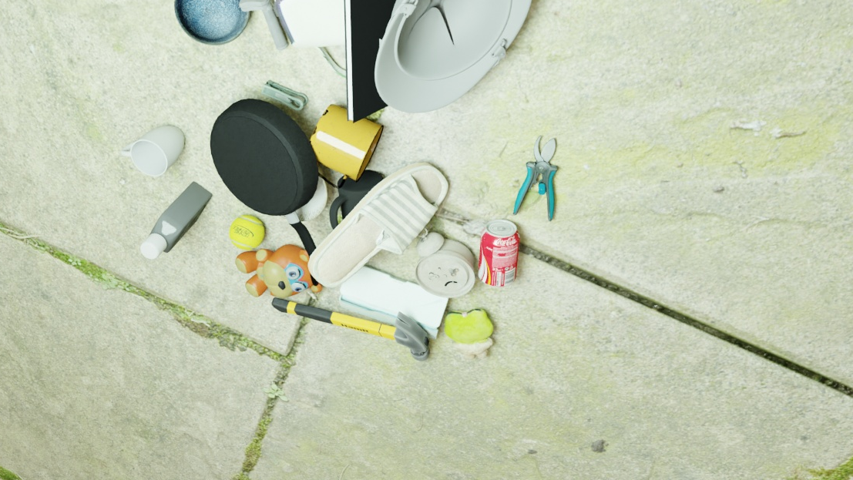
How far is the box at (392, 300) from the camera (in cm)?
132.8
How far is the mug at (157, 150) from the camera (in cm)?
126.2
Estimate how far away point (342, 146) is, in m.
1.092
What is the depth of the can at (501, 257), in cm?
118.8
